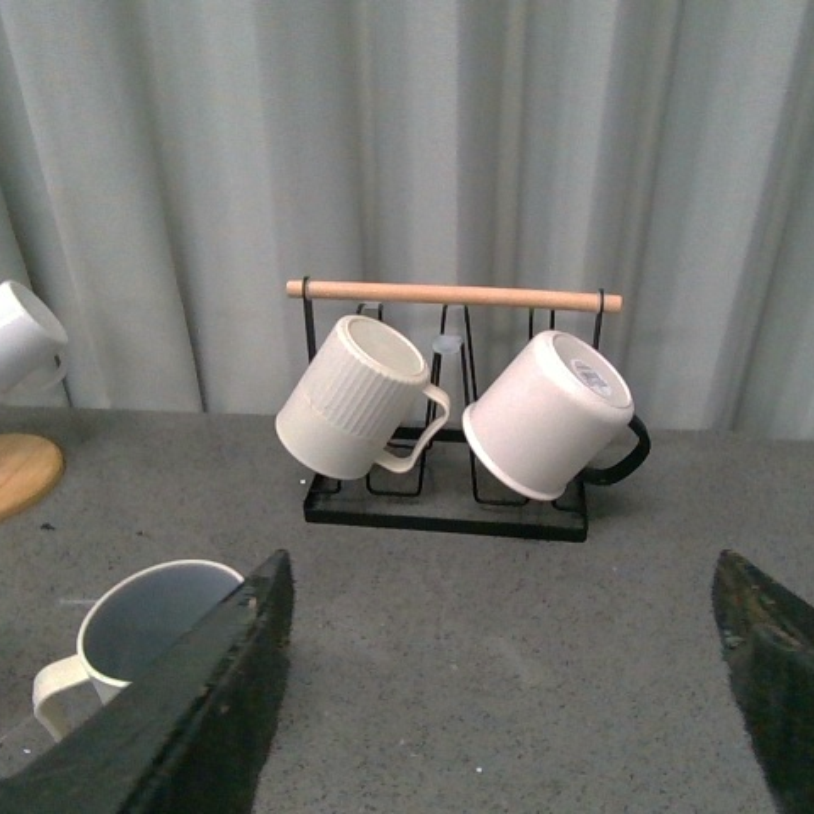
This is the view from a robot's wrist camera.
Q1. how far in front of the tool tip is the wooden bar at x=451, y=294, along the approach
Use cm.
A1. Around 40.7 cm forward.

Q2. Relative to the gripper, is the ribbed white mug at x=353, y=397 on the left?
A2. yes

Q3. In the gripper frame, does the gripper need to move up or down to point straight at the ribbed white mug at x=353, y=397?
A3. In the end effector's frame, pointing straight at the ribbed white mug at x=353, y=397 requires the gripper to move down.

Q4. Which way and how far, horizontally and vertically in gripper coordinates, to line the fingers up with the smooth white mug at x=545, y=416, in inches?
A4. Move the gripper 2.5 in to the right and 5.9 in down.

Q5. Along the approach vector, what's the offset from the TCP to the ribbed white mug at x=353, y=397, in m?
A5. 0.326 m in the pointing direction.

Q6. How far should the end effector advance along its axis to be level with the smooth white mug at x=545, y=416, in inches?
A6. Approximately 12.0 in.

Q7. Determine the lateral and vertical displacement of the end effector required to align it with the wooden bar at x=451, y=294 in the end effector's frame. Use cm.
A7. To center the wooden bar at x=451, y=294 on the tool axis, the gripper moves 0.3 cm to the right and 10.5 cm down.

